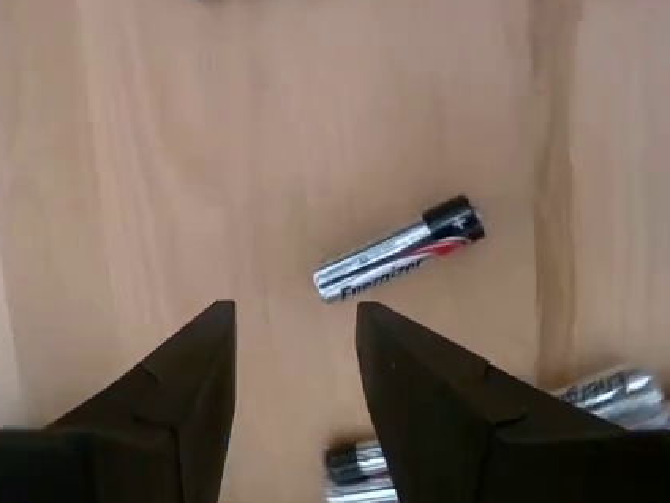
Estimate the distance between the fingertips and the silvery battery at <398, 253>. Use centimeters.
4.9
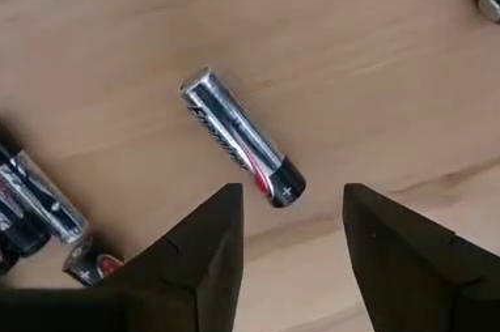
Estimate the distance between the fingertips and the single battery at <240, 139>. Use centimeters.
2.6
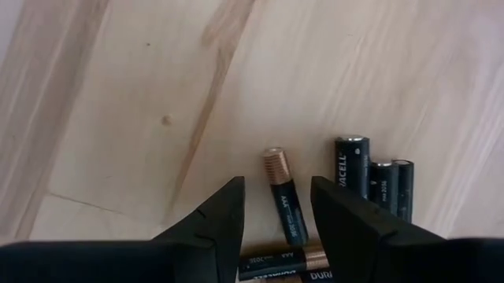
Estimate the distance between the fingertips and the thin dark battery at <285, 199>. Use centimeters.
0.6
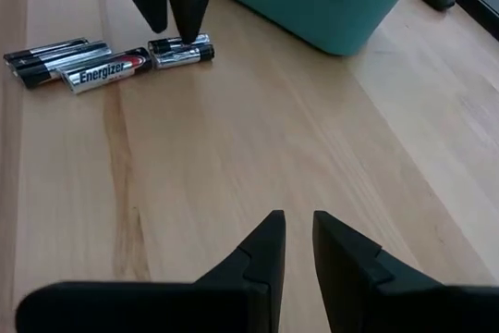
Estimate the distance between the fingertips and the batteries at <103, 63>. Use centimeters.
15.1
